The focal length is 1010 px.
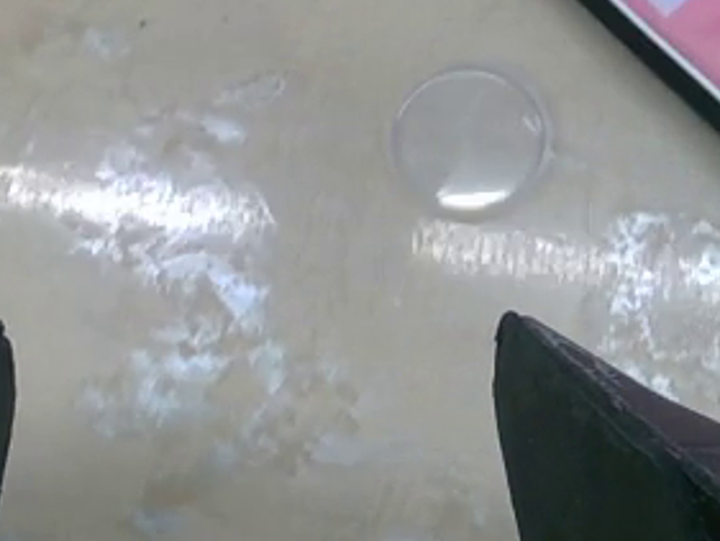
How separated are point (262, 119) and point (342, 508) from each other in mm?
165

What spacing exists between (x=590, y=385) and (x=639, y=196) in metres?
0.31

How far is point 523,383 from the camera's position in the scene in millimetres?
135

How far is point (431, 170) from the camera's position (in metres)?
0.42

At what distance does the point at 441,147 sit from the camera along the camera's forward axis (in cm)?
41.9

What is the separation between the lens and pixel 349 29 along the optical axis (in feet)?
1.41

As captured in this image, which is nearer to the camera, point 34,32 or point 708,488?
point 708,488

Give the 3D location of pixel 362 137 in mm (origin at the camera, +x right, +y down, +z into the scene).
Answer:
(0, -56, 424)

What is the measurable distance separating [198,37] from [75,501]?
0.683ft

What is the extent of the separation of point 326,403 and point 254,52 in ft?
0.50

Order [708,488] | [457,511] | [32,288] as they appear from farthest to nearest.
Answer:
1. [32,288]
2. [457,511]
3. [708,488]

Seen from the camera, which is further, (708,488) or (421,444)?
(421,444)

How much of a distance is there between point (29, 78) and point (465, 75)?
0.20 metres

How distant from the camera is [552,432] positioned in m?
0.12

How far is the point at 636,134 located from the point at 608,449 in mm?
325

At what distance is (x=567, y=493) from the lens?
0.386 ft

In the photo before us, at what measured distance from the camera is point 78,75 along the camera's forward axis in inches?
17.51

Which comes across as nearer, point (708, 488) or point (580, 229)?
point (708, 488)

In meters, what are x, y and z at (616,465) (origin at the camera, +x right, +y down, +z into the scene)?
(0.024, 0.019, 0.101)

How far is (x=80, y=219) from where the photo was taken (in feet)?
1.44

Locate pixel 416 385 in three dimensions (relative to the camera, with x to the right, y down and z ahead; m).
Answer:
(0.022, 0.046, 0.411)

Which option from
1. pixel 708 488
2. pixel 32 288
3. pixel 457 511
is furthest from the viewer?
pixel 32 288

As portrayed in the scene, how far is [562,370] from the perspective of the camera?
120 mm
